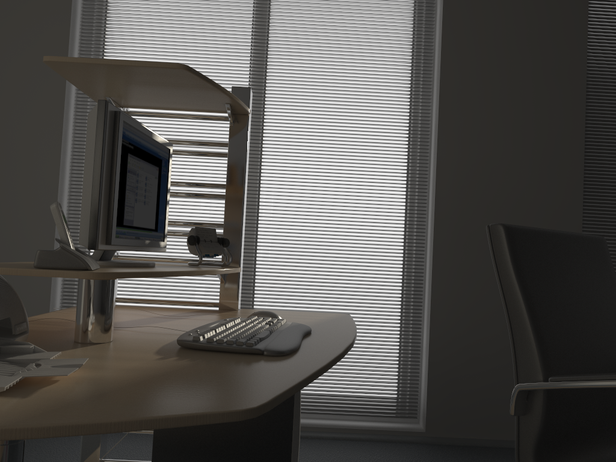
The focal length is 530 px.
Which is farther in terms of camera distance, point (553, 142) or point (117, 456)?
point (553, 142)

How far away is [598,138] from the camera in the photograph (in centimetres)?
296

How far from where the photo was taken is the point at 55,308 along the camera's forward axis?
9.39 feet

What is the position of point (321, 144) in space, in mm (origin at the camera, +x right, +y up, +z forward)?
(75, 481, 2952)

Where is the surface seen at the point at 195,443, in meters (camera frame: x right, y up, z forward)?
(-0.36, -0.68, 1.71)

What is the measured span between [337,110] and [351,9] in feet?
1.82

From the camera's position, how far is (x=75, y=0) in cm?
291

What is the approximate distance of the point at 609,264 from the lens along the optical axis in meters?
1.48

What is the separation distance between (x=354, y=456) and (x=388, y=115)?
1782mm

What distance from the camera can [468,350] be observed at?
111 inches

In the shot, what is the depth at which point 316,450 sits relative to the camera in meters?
2.60

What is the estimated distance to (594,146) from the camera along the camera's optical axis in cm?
295

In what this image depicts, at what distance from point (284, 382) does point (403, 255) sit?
2203 mm

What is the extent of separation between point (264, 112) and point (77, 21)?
1.14 metres

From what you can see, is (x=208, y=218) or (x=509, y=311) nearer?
(x=509, y=311)

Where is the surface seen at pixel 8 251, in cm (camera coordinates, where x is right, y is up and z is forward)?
(-158, -11, 280)

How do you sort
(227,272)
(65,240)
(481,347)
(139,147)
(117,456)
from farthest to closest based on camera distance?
(481,347) → (117,456) → (227,272) → (139,147) → (65,240)

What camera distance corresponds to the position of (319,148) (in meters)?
3.04

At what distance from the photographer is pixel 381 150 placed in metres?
2.95

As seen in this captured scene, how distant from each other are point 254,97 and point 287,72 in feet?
0.74

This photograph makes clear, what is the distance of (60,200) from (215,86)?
160 centimetres

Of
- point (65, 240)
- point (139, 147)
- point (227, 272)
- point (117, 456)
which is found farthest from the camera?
point (117, 456)

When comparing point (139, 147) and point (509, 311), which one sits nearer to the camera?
point (509, 311)
